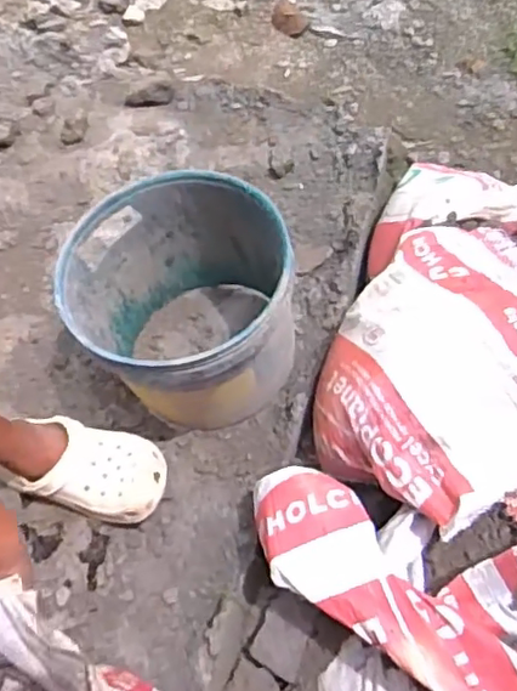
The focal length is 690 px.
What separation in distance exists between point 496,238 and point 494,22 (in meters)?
1.008

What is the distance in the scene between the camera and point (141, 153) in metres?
1.426

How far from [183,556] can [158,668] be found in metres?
0.144

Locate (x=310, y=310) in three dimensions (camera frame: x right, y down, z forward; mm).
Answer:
(89, -61, 1186)

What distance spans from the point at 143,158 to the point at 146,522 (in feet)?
2.465

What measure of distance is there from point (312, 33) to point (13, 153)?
77.6cm

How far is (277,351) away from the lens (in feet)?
3.193

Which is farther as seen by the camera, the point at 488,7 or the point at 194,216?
the point at 488,7

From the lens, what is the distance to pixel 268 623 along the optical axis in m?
0.923

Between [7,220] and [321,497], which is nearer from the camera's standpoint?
[321,497]

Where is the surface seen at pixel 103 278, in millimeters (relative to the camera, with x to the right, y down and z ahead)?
(-234, -102, 1055)

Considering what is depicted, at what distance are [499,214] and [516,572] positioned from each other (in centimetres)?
54.9

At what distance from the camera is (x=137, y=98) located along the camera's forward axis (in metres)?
1.501

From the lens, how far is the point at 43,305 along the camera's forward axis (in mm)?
1246

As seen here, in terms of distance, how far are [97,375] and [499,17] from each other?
132.8 centimetres

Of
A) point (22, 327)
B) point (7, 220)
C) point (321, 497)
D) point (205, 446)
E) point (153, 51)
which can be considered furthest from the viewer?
point (153, 51)

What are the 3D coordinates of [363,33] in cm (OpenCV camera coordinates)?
(25.9, -77.0, 165.9)

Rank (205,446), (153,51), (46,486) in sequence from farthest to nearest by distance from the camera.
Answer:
1. (153,51)
2. (205,446)
3. (46,486)

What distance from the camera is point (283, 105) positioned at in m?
1.441

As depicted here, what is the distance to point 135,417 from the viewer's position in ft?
3.723

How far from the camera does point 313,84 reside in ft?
5.241

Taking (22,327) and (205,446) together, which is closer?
(205,446)

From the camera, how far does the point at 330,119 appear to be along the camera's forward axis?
1.411m
